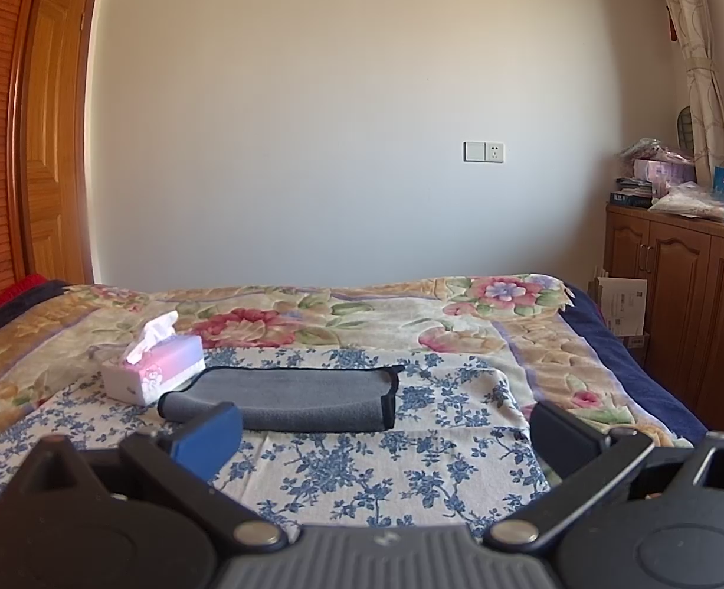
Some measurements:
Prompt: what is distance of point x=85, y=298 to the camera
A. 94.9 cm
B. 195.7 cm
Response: A.

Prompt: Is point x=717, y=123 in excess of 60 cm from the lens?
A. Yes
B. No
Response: A.

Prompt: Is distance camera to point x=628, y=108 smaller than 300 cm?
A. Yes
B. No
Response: A.

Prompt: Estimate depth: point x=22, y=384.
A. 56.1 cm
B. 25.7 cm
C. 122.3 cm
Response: A.

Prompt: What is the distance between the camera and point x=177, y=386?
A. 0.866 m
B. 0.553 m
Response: B.

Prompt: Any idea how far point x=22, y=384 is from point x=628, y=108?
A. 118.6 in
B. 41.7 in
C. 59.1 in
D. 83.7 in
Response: D.

